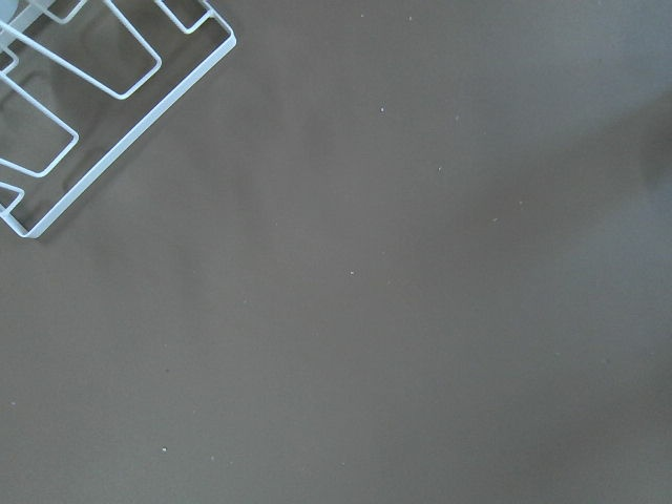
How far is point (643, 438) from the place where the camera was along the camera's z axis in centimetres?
38.7

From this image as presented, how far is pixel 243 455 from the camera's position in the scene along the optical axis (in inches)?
14.99

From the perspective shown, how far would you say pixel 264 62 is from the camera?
0.390 m

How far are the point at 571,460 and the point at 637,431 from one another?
58 millimetres

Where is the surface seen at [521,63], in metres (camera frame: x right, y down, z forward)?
(0.149, -0.155, 0.394)

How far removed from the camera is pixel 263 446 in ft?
1.251

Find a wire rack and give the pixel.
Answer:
(96, 95)

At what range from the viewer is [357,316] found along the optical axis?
1.265ft

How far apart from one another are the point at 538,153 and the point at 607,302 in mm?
132

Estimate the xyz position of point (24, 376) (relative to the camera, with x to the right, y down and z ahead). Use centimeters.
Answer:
(-24.3, 9.5, 37.9)

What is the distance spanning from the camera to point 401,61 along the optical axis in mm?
392

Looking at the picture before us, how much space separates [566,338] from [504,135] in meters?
0.169

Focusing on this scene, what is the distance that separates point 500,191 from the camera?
0.391 meters

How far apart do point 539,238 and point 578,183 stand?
5.5cm

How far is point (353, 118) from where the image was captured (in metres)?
0.390
